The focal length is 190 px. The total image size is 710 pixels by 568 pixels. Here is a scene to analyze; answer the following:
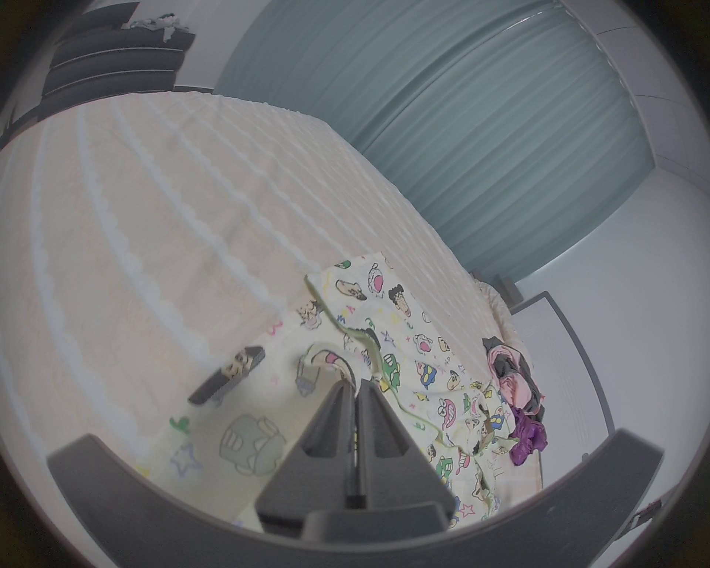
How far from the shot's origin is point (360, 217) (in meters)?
0.431

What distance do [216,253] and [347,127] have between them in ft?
4.750

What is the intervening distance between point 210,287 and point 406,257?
441 mm

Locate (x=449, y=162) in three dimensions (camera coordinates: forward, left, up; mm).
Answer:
(1108, -664, 842)

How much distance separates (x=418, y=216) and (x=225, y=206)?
101.0cm

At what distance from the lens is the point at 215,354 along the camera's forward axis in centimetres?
11.9

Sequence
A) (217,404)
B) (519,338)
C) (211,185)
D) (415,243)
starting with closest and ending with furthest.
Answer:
(217,404), (211,185), (415,243), (519,338)

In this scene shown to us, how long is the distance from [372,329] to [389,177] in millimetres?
1350

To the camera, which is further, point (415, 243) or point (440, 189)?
point (440, 189)

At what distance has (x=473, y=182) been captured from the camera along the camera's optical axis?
1.134 m

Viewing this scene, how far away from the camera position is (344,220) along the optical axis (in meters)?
0.367

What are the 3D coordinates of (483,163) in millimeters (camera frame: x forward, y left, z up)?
(1036, -907, 834)

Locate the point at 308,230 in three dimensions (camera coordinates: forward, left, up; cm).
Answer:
(27.5, 6.7, 7.9)

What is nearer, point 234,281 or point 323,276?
point 234,281

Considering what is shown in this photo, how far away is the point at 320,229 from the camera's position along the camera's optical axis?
29.8 cm

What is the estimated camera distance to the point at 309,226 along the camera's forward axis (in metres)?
0.282

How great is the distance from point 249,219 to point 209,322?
5.33 inches

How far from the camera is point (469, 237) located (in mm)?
1374

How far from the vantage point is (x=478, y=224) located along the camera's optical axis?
4.247 ft

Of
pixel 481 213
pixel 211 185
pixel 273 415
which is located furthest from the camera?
pixel 481 213

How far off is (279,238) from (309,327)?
11.8 centimetres

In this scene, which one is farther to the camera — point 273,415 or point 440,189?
point 440,189

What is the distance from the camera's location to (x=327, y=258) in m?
0.269
